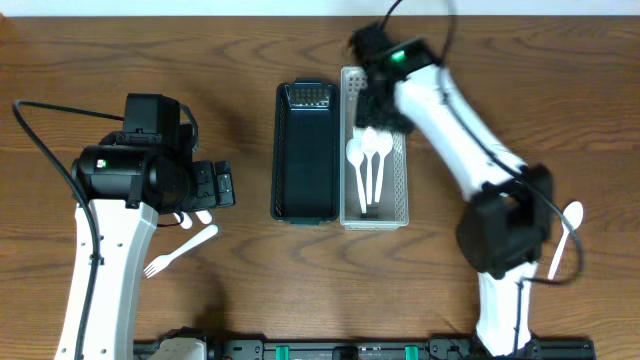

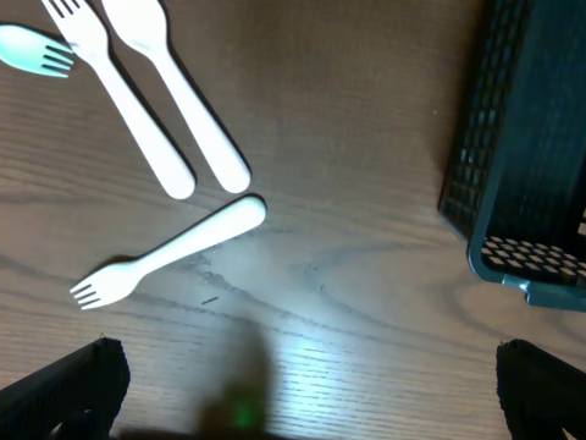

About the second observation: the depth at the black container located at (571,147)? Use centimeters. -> ~28.7 cm
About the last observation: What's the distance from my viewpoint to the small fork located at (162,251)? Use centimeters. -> ~29.7 cm
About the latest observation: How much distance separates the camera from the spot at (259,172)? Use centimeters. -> ~28.8 cm
